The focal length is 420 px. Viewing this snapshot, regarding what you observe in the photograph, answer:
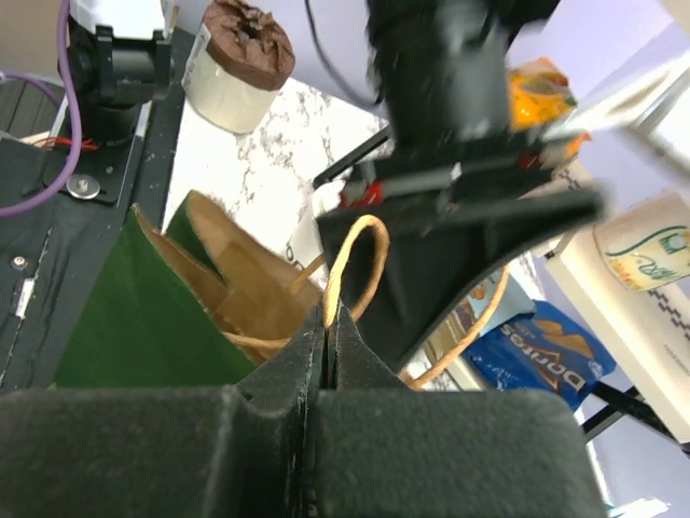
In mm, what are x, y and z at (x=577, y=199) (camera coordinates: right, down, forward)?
(72, -19, 132)

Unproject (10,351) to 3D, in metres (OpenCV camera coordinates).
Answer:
(-0.277, 0.074, 0.343)

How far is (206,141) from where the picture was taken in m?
0.560

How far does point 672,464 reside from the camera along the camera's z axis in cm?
61.5

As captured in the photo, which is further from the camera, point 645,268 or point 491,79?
point 645,268

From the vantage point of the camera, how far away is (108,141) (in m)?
0.464

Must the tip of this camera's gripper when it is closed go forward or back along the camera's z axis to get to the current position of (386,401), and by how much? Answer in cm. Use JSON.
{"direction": "back", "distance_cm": 11.5}

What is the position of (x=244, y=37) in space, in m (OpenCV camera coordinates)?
(-0.126, -0.272, 0.509)

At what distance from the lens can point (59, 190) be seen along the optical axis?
0.422 meters

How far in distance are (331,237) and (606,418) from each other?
584mm

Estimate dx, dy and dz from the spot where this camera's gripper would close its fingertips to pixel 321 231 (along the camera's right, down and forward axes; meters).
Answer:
(-0.004, -0.031, 0.013)

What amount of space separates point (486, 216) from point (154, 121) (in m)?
0.519

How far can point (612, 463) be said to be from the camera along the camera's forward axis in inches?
26.93

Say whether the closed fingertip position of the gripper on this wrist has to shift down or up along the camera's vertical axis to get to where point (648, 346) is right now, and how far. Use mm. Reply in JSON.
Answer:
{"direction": "down", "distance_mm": 74}

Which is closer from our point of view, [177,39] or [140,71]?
[140,71]

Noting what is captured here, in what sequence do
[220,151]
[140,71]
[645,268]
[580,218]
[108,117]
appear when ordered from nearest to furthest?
1. [580,218]
2. [140,71]
3. [108,117]
4. [645,268]
5. [220,151]

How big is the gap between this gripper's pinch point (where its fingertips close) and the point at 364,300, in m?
0.031

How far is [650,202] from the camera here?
476 mm

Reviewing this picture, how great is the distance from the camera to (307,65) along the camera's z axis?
2.414ft

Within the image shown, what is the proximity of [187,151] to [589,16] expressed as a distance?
0.693 metres

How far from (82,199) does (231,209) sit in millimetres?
160

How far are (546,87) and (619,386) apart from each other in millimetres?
431

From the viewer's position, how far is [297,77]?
75.4 cm

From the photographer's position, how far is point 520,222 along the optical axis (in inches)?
5.69

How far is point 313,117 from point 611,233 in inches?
18.65

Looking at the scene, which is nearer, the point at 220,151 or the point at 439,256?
the point at 439,256

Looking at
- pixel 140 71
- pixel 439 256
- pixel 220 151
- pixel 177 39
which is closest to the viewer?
pixel 439 256
